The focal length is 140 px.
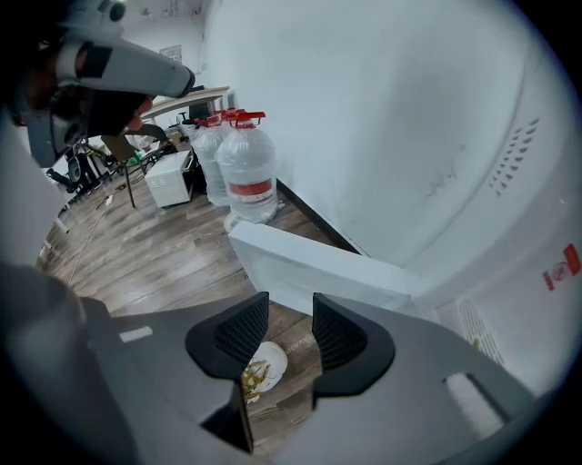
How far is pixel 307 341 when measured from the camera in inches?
14.96

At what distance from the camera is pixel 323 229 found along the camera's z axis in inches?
27.12

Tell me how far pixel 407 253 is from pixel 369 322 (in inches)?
17.60

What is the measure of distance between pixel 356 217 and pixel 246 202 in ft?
1.55

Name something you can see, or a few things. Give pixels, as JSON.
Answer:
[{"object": "tall white plastic water dispenser", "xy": [536, 210]}]

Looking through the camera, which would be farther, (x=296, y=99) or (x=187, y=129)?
(x=187, y=129)

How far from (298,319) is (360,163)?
56.4 centimetres

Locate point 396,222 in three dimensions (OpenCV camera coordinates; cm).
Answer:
(31.9, -1.3, 35.9)

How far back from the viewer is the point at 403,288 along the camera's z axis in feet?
0.48

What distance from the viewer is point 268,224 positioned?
727 millimetres

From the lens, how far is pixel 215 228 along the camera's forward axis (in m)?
0.69

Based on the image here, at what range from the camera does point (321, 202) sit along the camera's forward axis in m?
0.63

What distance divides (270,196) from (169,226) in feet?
2.16

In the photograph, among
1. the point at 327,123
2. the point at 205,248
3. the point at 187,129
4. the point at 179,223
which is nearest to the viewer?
the point at 327,123

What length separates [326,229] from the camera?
2.186ft

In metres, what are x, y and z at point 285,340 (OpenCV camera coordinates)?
(-0.020, 0.376, 0.380)

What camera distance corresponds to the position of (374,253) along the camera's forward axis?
47.6 centimetres

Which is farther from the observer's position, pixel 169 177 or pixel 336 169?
pixel 169 177
